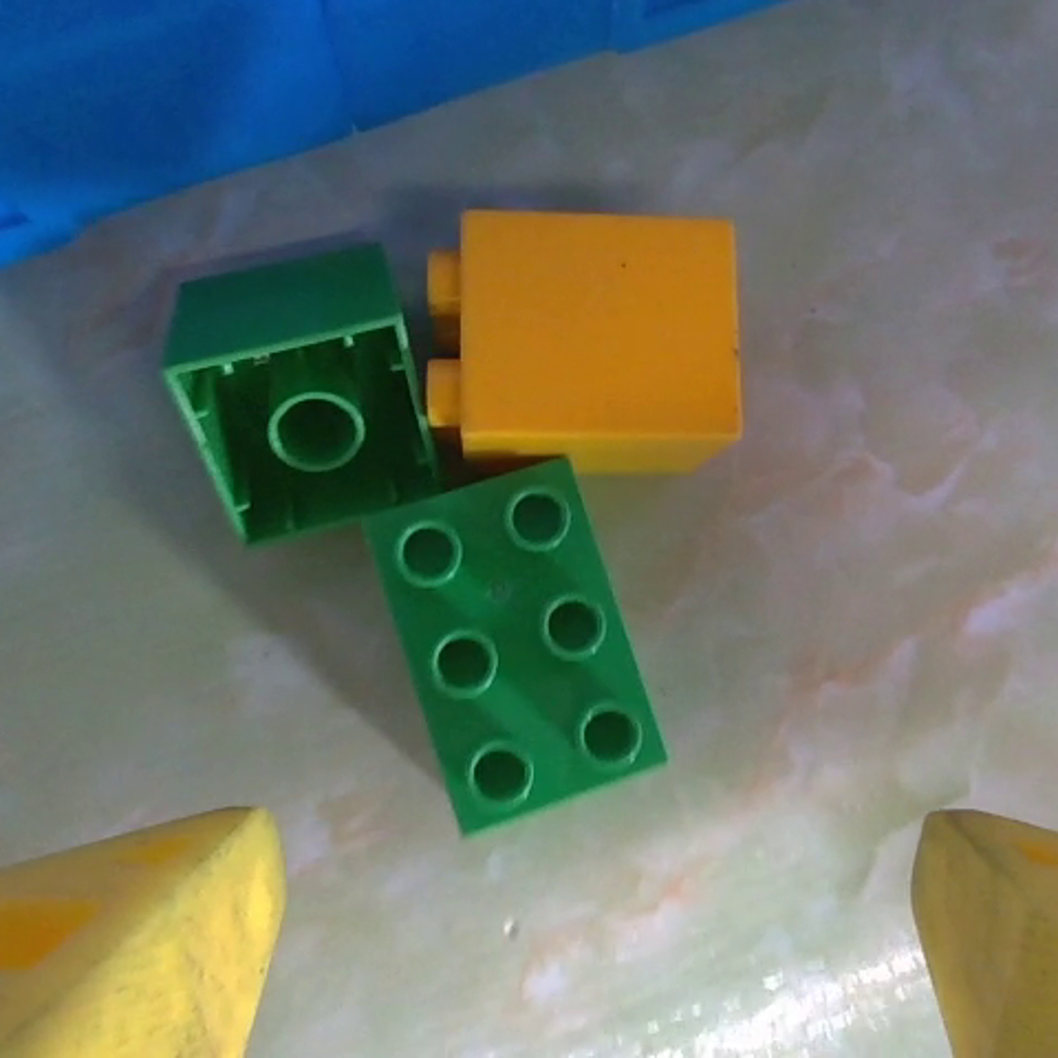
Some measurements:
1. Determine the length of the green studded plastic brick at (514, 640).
roughly 4.6 cm
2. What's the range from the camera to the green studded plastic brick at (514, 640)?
roughly 12.5 cm
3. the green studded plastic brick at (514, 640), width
roughly 3.0 cm
